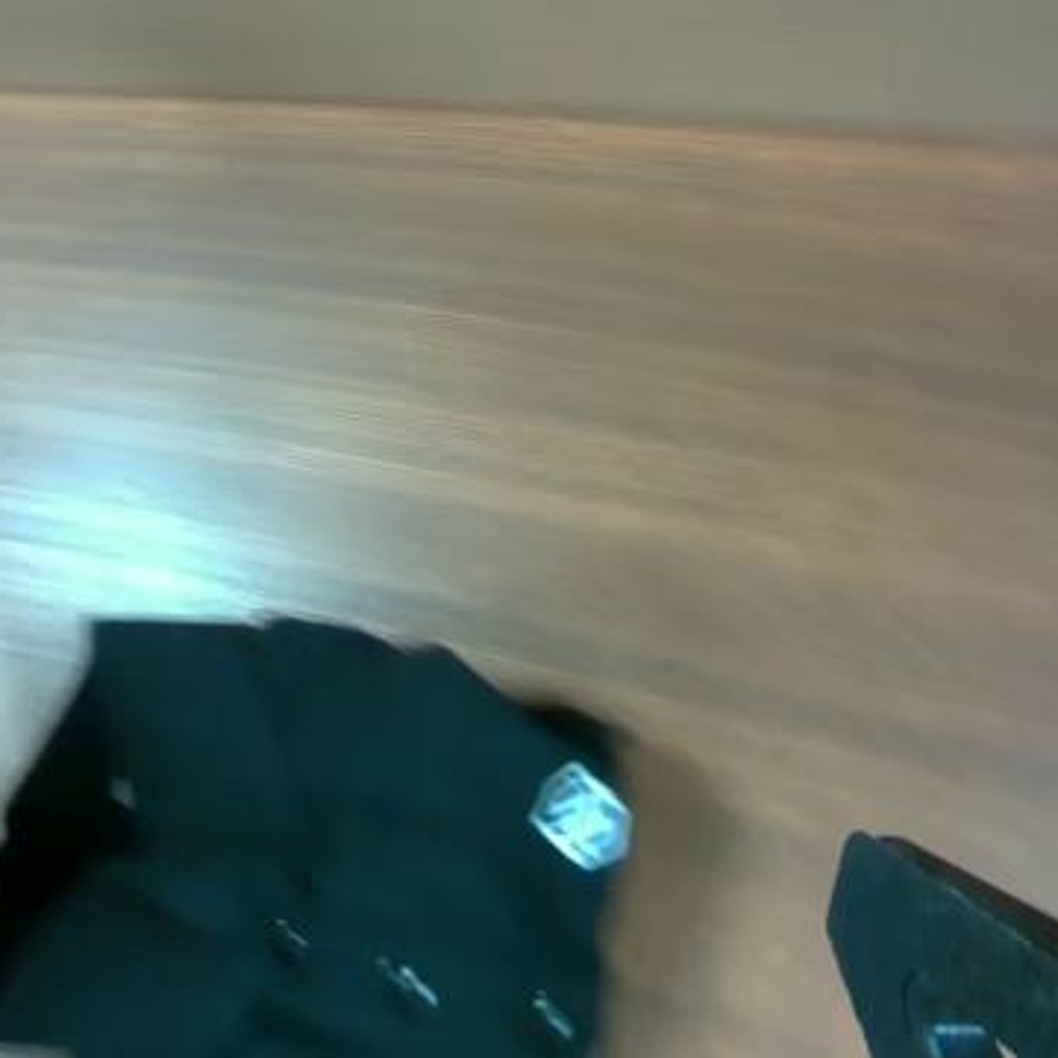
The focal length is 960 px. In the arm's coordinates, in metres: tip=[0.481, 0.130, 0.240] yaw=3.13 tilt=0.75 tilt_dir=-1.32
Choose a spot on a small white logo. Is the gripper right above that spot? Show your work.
Small white logo: pixel (577, 812)
Spot straight below the gripper: (550, 836)
Offset right in the picture ~ 0.008 m
Offset up in the picture ~ 0.006 m
Picture right, in the arm's axes = (cos(yaw), sin(yaw)) = (cos(3.13), sin(3.13)) = (-1.000, 0.012)
Picture up, in the arm's axes = (-sin(yaw), cos(yaw)) = (-0.012, -1.000)
Move = offset right * picture right + offset up * picture up = 0.008 * (-1.000, 0.012) + 0.006 * (-0.012, -1.000) = (-0.008, -0.006) m
Goal = tip + move = (0.481, 0.130) + (-0.008, -0.006) = (0.473, 0.124) m
Distance to move = sqrt((-0.008)**2 + (-0.006)**2) = 0.010 m
Lined up (within 0.02 m)? 0.010 < 0.02, so yes
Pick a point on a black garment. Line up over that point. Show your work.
Black garment: pixel (277, 883)
Spot straight below the gripper: (550, 836)
Offset right in the picture ~ -0.082 m
Offset up in the picture ~ -0.015 m
Picture right, in the arm's axes = (cos(yaw), sin(yaw)) = (cos(3.13), sin(3.13)) = (-1.000, 0.012)
Picture up, in the arm's axes = (-sin(yaw), cos(yaw)) = (-0.012, -1.000)
Move = offset right * picture right + offset up * picture up = -0.082 * (-1.000, 0.012) + (-0.015) * (-0.012, -1.000) = (0.082, 0.014) m
Goal = tip + move = (0.481, 0.130) + (0.082, 0.014) = (0.563, 0.144) m
Distance to move = sqrt(0.082**2 + 0.014**2) = 0.083 m
Lined up to begin with (within 0.02 m)? 0.083 >= 0.02, so no
